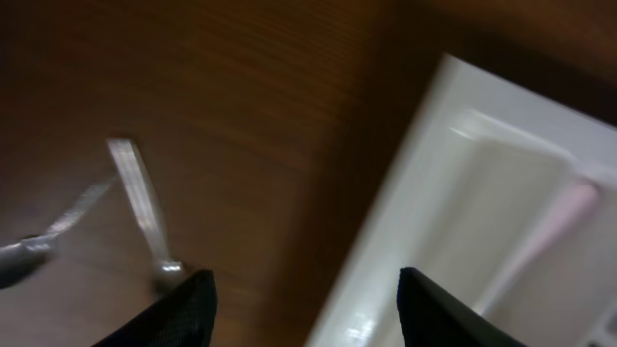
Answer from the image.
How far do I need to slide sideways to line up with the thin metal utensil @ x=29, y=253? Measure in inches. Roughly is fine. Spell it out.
left: nine inches
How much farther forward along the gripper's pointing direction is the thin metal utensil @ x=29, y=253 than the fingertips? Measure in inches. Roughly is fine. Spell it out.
five inches
